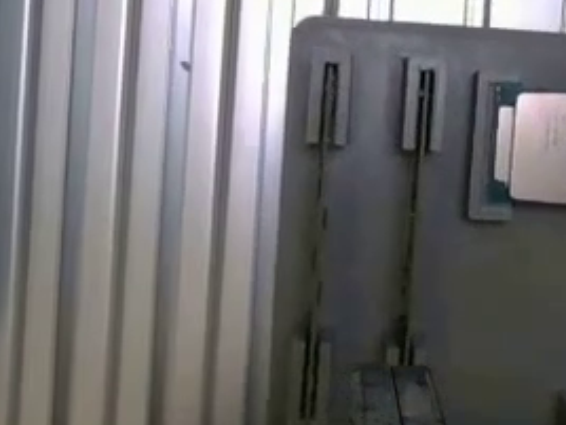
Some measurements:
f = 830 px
**What's the camera depth reading for the surface at (305, 22)? [cm] Return JSON.**
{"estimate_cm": 32.9}

**What is the depth value of the surface at (402, 223)? [cm] Return JSON.**
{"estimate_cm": 33.3}

**What depth would a depth sensor at the camera report for the surface at (115, 106)? [cm] Return JSON.**
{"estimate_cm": 34.2}

**What's the camera's distance to the surface at (115, 352)? [cm] Return JSON.**
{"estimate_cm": 35.3}

**So how far away from us is the surface at (20, 15) in this picture? [cm] Return JSON.**
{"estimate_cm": 33.9}

**What is the distance between the camera and the surface at (307, 301)? [cm] Return JSON.**
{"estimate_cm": 34.0}

**What's the range from the camera to the surface at (127, 269)? [cm] Return JSON.**
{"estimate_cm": 34.9}

